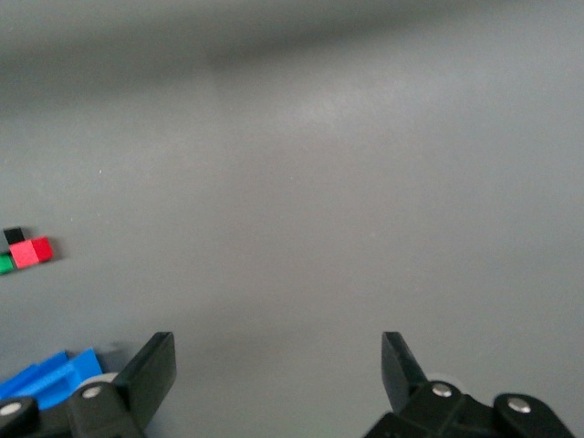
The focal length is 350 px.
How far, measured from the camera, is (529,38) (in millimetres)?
568

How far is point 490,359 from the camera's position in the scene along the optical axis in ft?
2.05

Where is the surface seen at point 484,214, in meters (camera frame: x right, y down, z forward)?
(0.324, -0.009, 0.597)

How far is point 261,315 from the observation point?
60.3 centimetres

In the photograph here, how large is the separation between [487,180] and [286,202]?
340 mm

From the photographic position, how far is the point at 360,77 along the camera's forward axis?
0.57m

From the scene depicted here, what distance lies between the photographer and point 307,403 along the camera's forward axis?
622mm

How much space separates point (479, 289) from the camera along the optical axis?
0.61 m

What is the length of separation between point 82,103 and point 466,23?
628mm

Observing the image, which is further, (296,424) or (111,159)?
(296,424)

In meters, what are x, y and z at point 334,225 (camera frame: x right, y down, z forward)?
(0.067, 0.009, 0.592)

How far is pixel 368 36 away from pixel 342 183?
9.39 inches

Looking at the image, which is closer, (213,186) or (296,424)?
(213,186)

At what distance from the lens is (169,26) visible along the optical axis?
0.55 metres

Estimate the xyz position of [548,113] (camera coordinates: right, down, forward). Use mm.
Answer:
(424, -178, 583)

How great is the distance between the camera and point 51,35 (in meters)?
0.54

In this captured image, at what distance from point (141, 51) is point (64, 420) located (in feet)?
1.91

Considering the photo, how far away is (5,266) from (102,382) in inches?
23.77

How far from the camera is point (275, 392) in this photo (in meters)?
0.62

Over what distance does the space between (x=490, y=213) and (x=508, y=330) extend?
0.21 meters

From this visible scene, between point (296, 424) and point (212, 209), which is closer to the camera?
point (212, 209)
